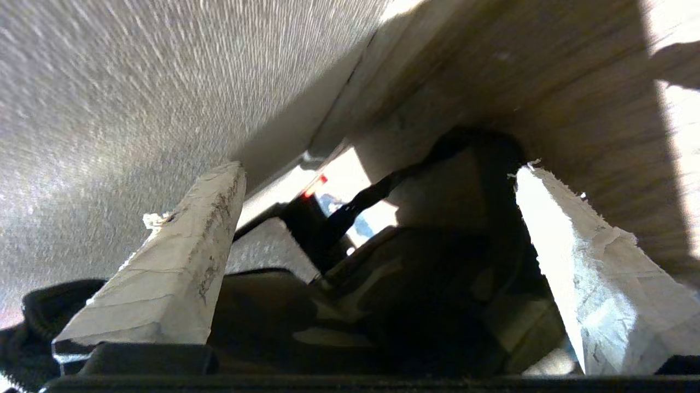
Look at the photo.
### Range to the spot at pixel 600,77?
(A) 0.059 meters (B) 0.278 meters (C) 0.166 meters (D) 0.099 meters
C

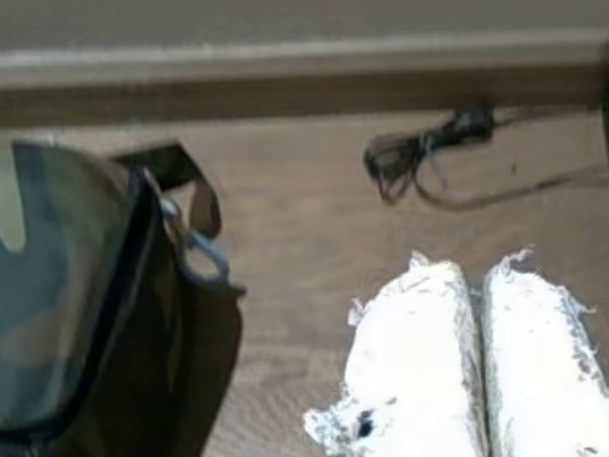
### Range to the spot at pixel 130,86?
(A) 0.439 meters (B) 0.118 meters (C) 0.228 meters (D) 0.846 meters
D

